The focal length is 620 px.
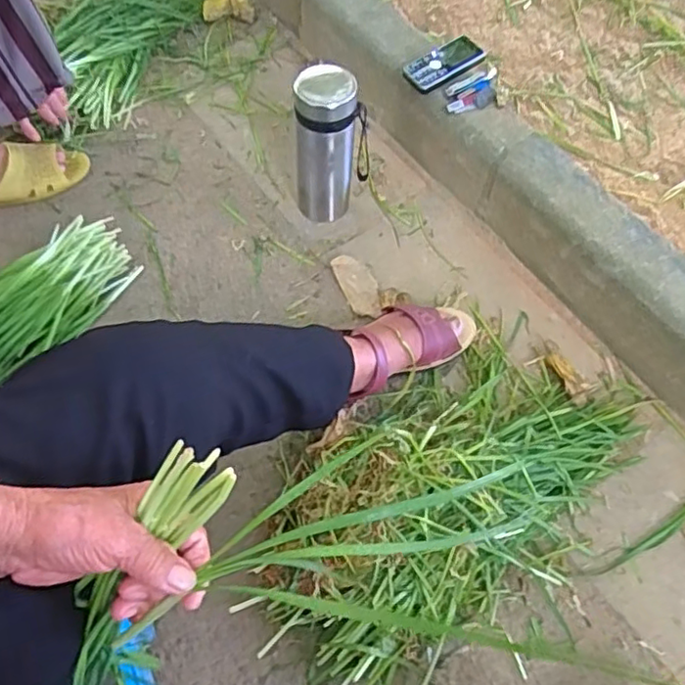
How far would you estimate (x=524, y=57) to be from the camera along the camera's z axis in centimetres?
109.2

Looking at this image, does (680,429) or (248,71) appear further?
(248,71)

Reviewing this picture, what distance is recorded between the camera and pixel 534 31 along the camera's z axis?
3.702 feet

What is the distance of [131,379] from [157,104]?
0.851 m

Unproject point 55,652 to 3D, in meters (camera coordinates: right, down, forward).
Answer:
(-0.181, 0.196, 0.394)

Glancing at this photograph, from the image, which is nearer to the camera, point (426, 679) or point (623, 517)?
point (426, 679)

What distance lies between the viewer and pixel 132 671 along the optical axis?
0.606 metres

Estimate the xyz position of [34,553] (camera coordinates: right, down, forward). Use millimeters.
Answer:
(-176, 121, 357)

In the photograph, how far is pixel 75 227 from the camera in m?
0.948

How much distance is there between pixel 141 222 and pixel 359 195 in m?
0.356

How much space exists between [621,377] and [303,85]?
24.00 inches

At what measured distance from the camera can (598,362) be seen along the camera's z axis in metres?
0.913

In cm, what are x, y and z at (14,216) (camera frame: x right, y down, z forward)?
(-52.3, -20.0, 99.4)

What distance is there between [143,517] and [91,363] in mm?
120

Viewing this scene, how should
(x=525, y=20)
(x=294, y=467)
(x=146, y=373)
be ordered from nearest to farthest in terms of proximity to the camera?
(x=146, y=373) < (x=294, y=467) < (x=525, y=20)

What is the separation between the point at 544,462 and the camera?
2.539ft

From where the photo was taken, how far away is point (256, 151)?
42.73 inches

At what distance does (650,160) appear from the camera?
3.251ft

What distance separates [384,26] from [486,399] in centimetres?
64.5

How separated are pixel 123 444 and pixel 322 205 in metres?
0.637

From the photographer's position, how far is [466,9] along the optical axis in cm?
115.4

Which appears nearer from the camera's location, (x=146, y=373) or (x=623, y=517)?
(x=146, y=373)

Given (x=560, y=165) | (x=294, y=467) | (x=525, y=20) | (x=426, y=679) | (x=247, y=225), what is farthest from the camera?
(x=525, y=20)
